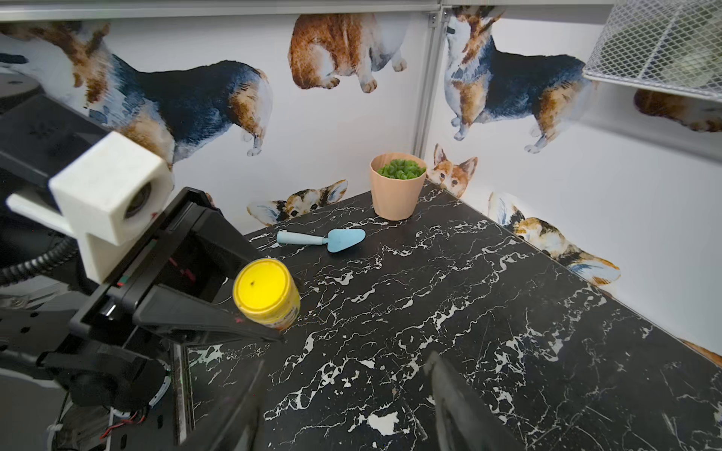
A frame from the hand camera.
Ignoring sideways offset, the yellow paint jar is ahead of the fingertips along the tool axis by 3.9 cm.
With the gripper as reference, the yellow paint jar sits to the left.
